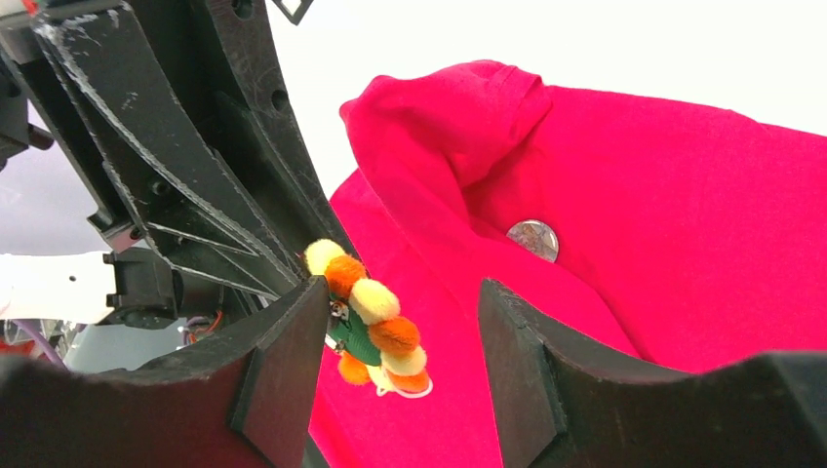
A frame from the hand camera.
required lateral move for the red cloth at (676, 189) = right
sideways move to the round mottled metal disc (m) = 0.101 to the right
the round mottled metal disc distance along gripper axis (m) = 0.135
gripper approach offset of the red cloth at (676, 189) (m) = 0.125
